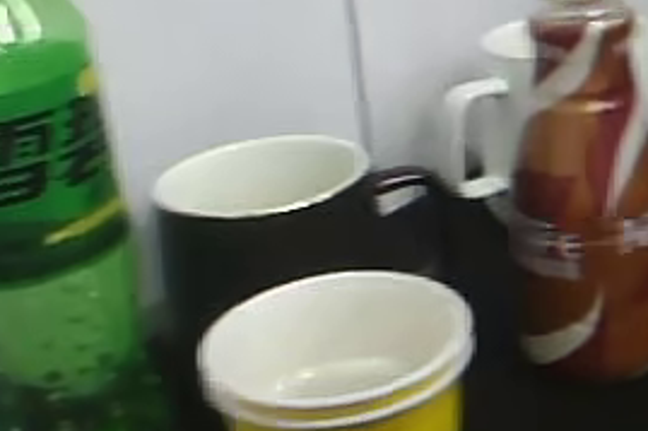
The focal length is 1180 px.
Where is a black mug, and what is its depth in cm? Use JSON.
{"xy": [271, 220], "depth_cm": 40.2}
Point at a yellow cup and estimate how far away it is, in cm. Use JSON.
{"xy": [336, 403], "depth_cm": 29.3}
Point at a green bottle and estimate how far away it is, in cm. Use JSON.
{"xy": [18, 201], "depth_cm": 34.2}
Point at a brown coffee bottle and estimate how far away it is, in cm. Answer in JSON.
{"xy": [588, 174], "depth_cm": 41.3}
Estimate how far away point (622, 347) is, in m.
0.434
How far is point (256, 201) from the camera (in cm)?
46.8
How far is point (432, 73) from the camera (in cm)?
63.0
